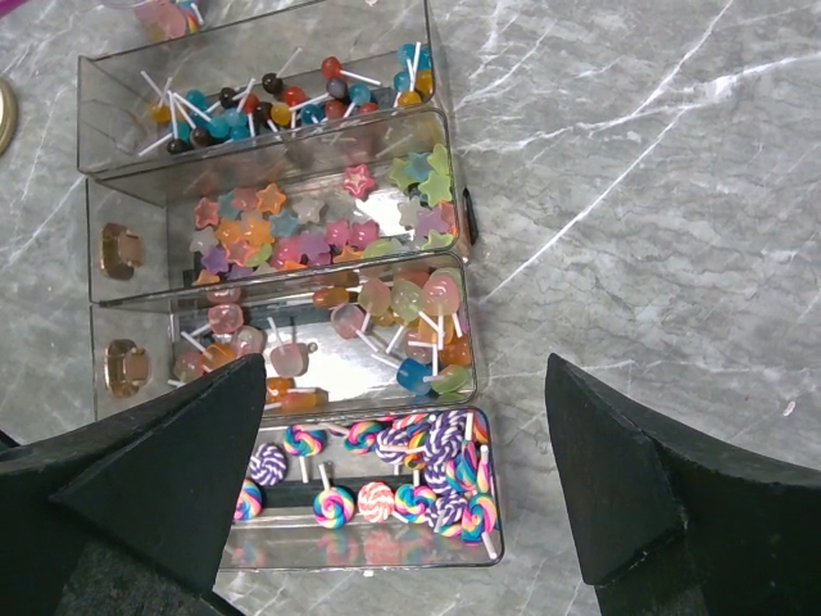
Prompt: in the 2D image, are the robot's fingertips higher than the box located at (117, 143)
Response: No.

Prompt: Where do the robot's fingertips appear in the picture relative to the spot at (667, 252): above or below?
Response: The robot's fingertips appear below the spot at (667, 252) in the picture.

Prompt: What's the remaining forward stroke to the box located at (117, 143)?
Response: About 21.9 cm along the axis.

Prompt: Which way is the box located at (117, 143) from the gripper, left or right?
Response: The answer is left.

